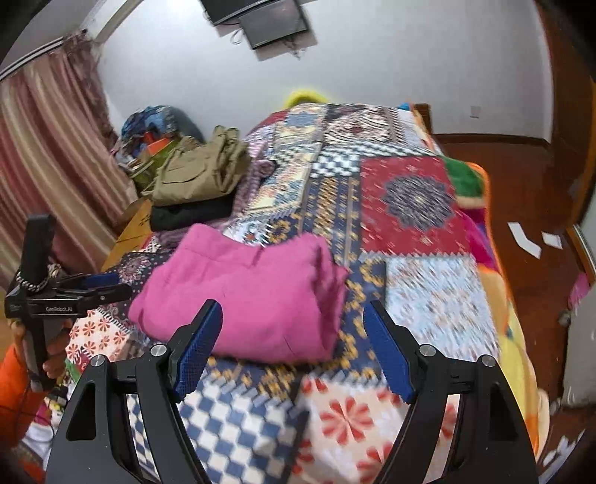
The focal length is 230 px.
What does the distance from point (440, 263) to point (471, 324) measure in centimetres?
9.1

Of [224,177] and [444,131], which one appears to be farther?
[444,131]

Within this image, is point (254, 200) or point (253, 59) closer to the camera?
point (254, 200)

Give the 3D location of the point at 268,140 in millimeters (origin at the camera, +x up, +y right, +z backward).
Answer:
(343, -74, -685)

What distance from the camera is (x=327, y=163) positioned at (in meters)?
0.410

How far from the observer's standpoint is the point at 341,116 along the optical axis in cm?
59.9

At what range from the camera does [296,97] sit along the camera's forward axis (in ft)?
4.367

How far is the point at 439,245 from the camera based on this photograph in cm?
25.7

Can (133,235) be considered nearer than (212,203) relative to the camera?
No

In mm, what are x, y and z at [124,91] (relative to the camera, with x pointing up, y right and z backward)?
(1428, -1525, -1311)

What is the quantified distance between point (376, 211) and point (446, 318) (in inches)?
7.29

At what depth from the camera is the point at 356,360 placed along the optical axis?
18.5 cm

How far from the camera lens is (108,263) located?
72.8 cm

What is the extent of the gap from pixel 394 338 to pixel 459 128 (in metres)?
1.872

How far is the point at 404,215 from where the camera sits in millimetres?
302

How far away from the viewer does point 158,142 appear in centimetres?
141.7

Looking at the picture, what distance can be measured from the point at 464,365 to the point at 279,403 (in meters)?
0.146
